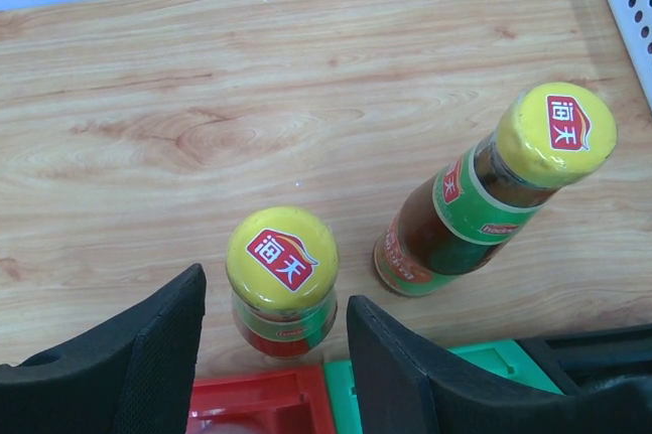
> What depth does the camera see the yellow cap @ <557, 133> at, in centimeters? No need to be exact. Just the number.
13
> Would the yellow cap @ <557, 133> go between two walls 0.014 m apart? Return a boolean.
False
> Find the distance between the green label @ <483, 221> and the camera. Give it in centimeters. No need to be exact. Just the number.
17
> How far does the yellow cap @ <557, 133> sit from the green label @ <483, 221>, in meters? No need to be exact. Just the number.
0.05
